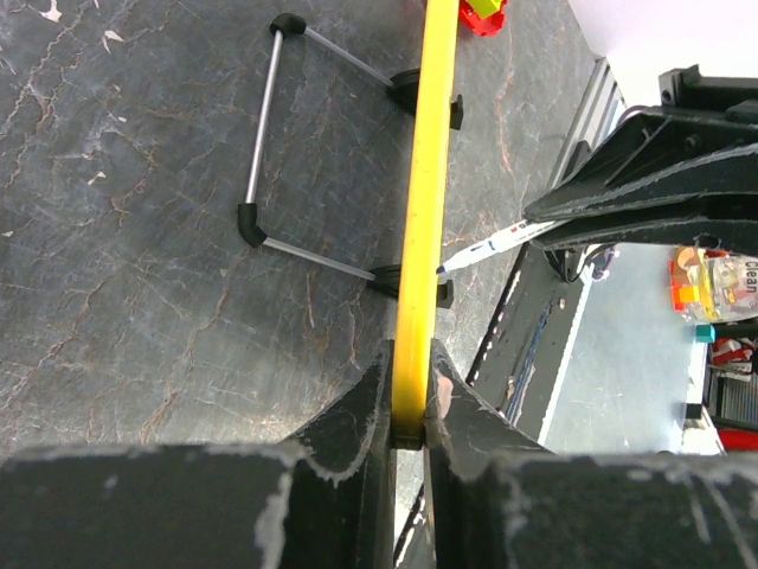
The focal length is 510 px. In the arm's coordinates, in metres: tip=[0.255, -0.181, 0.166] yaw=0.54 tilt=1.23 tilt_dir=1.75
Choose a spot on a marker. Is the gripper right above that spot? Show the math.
Marker: pixel (520, 231)
Going straight down, the gripper lands at: (188, 368)
Error right in the image ≈ 0.113 m
Error up in the image ≈ 0.068 m
Image right, in the arm's axes = (cos(yaw), sin(yaw)) = (cos(0.54), sin(0.54)) = (0.858, 0.514)
Image up, in the arm's axes = (-sin(yaw), cos(yaw)) = (-0.514, 0.858)
Move = error right × image right + error up × image up = 0.113 × (0.858, 0.514) + 0.068 × (-0.514, 0.858) = (0.062, 0.116) m
New position = tip + move = (0.255, -0.181) + (0.062, 0.116) = (0.317, -0.065) m
Distance to move = √(0.062² + 0.116²) = 0.132 m
Lined up (within 0.02 m)? 0.132 ≥ 0.02, so no
